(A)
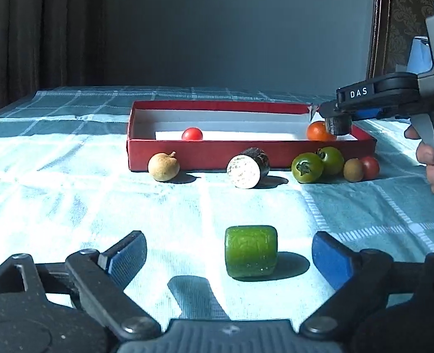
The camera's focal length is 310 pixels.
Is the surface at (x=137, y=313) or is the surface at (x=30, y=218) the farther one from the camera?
The surface at (x=30, y=218) sits farther back.
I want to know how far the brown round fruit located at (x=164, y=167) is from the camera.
Roughly 0.297 meters from the viewpoint.
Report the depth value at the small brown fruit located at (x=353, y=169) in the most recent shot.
I'd estimate 0.324 meters.
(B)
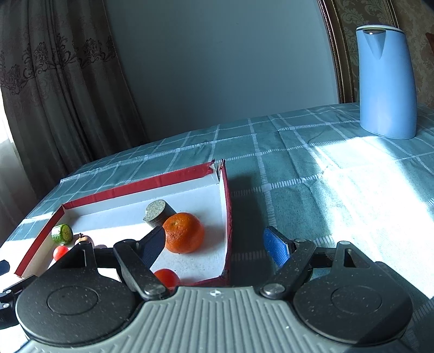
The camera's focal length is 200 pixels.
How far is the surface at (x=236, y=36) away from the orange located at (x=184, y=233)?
My estimate is 1.042 meters.
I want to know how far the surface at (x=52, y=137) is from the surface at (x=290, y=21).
About 1.295 meters.
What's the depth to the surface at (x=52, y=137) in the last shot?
It's 0.748 meters away.
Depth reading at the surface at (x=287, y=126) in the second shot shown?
Close to 0.447 meters.
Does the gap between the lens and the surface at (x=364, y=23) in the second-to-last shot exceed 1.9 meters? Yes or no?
no
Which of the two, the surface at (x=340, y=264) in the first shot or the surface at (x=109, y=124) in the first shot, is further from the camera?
That's the surface at (x=109, y=124) in the first shot.
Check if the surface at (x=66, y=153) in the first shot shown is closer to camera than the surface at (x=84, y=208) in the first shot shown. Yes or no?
no
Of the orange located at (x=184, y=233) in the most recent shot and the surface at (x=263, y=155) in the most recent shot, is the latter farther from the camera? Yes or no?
yes
